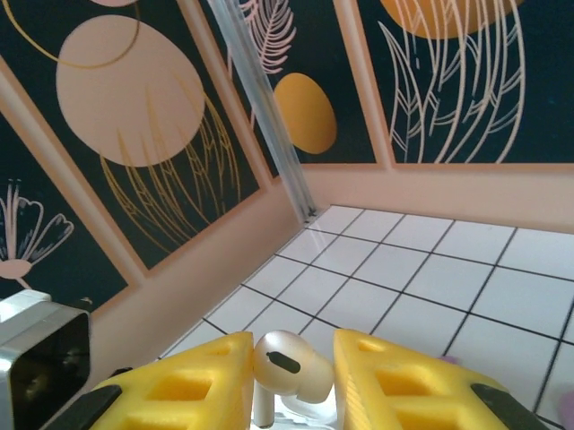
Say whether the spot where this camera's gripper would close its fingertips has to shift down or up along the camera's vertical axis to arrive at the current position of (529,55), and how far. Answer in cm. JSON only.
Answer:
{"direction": "up", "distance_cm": 24.1}

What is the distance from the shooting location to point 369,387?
0.204ft

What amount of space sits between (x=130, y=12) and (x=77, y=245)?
1.332 ft

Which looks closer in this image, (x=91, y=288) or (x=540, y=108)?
(x=540, y=108)

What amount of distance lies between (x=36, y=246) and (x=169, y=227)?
0.218m

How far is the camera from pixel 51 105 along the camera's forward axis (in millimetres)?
542

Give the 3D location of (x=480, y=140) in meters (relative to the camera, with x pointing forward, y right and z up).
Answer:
(0.541, 0.298, 0.121)

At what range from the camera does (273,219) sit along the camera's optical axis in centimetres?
86.2

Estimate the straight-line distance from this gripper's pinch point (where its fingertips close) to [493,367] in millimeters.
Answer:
405

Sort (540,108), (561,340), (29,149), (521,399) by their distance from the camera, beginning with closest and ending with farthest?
1. (521,399)
2. (561,340)
3. (540,108)
4. (29,149)

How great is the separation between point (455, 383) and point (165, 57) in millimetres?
721

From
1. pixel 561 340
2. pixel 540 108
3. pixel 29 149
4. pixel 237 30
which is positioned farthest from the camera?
pixel 237 30

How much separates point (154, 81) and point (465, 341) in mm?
650

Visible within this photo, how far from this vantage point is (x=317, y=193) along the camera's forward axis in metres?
0.884

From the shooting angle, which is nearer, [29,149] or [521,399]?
[521,399]

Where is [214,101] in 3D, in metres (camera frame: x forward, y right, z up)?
(0.729, -0.148, 0.242)

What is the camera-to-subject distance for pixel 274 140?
825mm

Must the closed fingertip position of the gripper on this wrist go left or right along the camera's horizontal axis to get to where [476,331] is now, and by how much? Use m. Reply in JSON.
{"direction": "right", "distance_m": 0.237}

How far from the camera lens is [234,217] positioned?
2.591 feet

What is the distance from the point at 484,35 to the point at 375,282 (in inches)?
15.18

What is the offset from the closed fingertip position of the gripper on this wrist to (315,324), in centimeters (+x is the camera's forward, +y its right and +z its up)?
(46.0, 4.2, -13.1)

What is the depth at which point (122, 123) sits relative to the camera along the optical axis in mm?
615

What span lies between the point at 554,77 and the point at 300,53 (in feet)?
1.363

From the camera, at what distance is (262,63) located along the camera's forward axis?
2.478 ft

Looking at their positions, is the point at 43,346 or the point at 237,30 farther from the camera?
the point at 237,30

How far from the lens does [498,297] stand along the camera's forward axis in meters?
0.471

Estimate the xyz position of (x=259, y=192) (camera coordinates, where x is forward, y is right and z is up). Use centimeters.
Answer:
(83.0, -6.3, 6.2)
